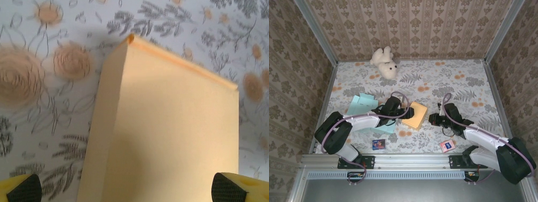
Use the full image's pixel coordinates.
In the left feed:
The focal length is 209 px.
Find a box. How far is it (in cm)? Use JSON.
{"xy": [168, 155], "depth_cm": 12.2}
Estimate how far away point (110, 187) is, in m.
0.104
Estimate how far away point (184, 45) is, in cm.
20.9
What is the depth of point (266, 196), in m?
0.069
